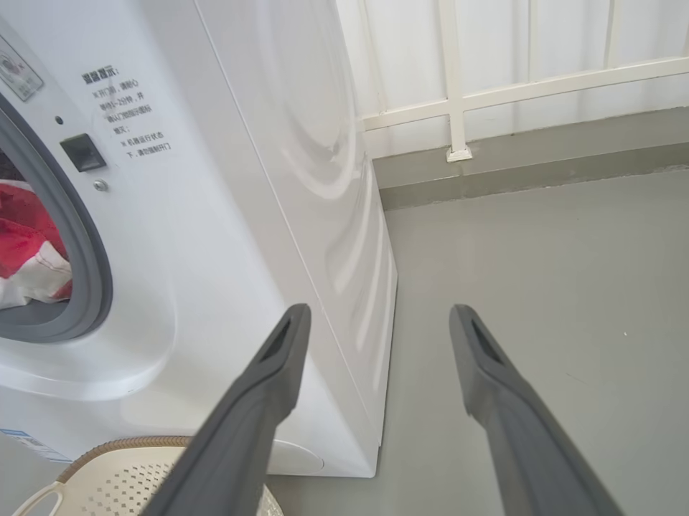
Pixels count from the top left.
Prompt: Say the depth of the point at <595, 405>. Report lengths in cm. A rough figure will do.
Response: 43 cm

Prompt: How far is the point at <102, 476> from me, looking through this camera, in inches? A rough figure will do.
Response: 17 in

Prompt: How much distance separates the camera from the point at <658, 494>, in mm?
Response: 325 mm

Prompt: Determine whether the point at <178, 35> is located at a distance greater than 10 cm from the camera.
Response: yes

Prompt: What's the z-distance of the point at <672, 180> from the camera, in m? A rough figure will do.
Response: 0.78 m

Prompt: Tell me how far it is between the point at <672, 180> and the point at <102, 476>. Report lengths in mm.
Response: 1230 mm

